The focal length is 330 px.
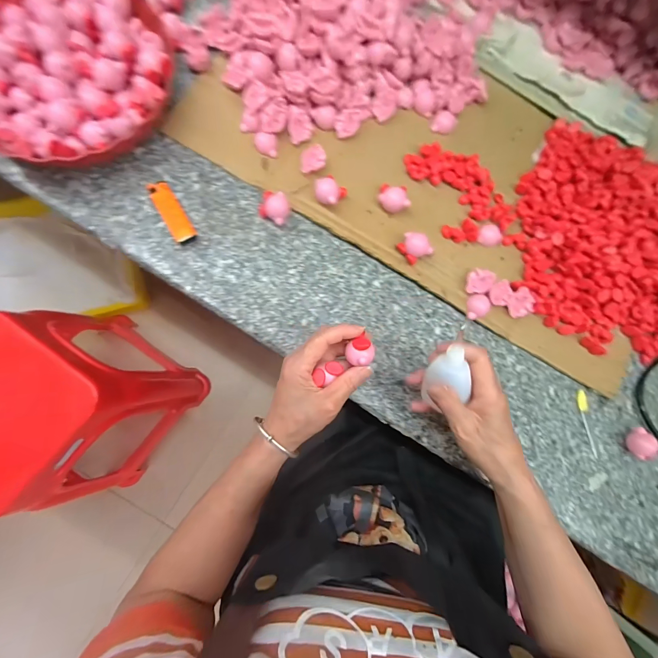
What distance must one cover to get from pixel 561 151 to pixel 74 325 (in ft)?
3.52

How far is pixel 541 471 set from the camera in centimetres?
39.7

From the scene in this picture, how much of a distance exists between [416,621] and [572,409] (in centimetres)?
32.1

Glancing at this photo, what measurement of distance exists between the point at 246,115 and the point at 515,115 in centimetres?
36.8

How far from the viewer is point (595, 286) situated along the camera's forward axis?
1.353 feet

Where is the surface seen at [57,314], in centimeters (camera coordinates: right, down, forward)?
(-66.4, -3.4, 80.6)

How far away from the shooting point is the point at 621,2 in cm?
44.9

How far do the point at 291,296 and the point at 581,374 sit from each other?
382 millimetres

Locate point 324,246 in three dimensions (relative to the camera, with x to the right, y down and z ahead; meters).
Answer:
(-0.005, -0.104, 0.413)

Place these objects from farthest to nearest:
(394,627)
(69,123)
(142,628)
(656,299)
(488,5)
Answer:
(488,5), (656,299), (69,123), (142,628), (394,627)

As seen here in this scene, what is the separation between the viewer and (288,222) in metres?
0.41

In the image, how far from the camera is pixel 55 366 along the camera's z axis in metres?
0.59

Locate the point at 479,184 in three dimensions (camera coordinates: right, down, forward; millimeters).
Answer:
(196, -187, 426)

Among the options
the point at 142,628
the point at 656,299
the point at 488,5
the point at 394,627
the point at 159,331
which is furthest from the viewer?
the point at 159,331

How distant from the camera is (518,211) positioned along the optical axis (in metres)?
0.44

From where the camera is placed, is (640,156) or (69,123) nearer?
(69,123)

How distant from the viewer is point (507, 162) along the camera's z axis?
1.488ft

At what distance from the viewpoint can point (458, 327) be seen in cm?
41.2

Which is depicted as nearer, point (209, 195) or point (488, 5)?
point (209, 195)

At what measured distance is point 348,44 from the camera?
380 mm

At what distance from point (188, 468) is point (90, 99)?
1055mm

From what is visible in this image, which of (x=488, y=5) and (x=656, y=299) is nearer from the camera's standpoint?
(x=656, y=299)

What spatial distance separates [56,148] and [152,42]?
0.17 metres
